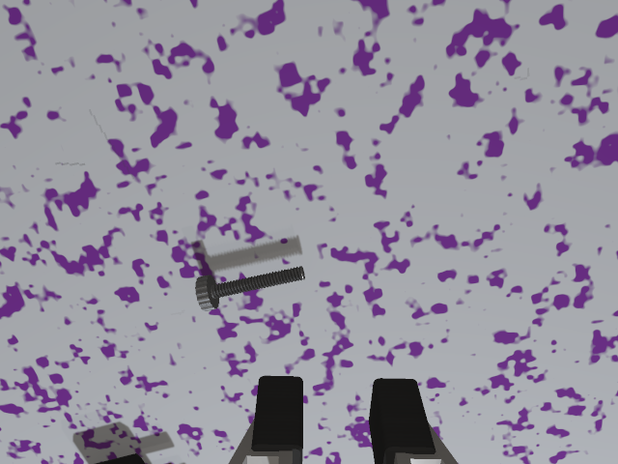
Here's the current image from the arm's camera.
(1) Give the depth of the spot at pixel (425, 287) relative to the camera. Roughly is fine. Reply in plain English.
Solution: Roughly 22 centimeters.
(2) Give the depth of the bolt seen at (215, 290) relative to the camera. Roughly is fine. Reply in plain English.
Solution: Roughly 21 centimeters.
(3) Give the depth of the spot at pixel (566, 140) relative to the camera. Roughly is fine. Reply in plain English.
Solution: Roughly 19 centimeters.
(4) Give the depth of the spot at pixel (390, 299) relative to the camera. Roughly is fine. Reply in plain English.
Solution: Roughly 22 centimeters.
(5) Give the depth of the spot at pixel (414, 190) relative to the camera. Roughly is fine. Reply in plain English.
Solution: Roughly 20 centimeters.
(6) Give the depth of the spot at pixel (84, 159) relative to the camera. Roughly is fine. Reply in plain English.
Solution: Roughly 20 centimeters.
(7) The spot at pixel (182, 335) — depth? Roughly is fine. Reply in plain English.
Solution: 23 centimeters or so.
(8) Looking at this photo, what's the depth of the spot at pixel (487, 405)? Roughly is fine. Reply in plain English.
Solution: 24 centimeters, roughly.
